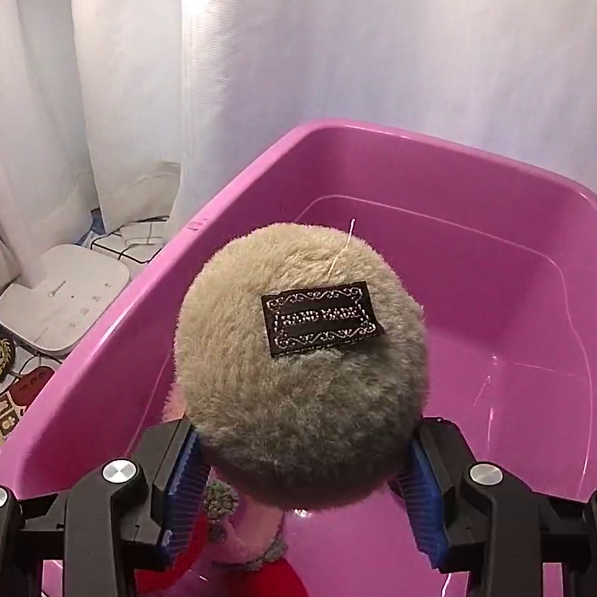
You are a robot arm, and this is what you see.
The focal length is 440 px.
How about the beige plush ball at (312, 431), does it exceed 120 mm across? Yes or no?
no
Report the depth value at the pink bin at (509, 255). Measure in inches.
Around 13.3 in.
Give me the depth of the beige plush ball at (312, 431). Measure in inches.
About 3.4 in from the camera.
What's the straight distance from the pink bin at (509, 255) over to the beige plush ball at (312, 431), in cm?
About 30.6 cm apart.
